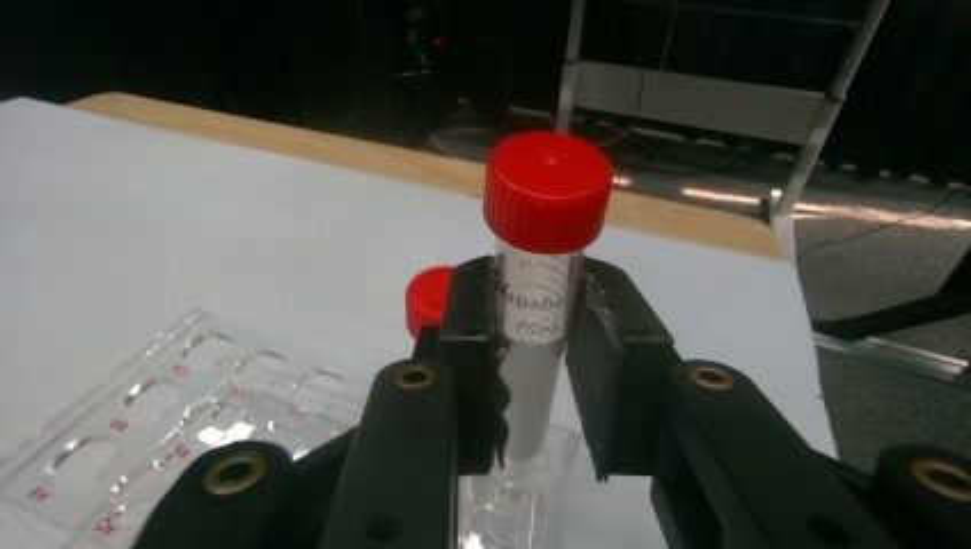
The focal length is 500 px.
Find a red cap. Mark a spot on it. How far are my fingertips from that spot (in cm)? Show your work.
Where the fingertips would meet: at (523, 311), depth: about 11.2 cm
Red cap: at (548, 170), depth: about 7.2 cm
Ahead = object depth - fingertip depth = 7.2 - 11.2 = -4.0 cm
Right of the fingertips: about 0.0 cm
Down from the fingertips: about -2.3 cm
Straight-line distance = sqrt(ahead^2 + right^2 + down^2) = sqrt((-4.0)^2 + 0.0^2 + (-2.3)^2) = 4.6 cm
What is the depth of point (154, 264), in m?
0.335
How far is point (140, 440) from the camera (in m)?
0.152
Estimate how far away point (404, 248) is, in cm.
35.8
